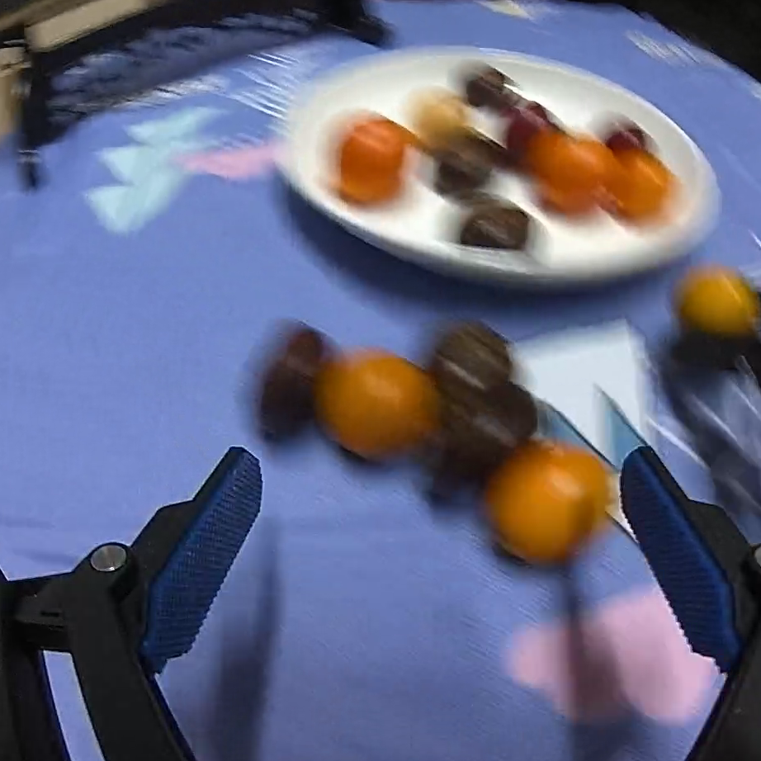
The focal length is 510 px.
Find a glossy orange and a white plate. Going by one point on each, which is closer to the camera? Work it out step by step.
Glossy orange: at (371, 158), depth ~ 24.0 cm
White plate: at (315, 125), depth ~ 29.1 cm
Depths: 24.0 < 29.1
Closer to the camera: glossy orange
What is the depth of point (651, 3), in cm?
103.9
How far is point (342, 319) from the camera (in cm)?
22.1
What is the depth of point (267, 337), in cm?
21.3
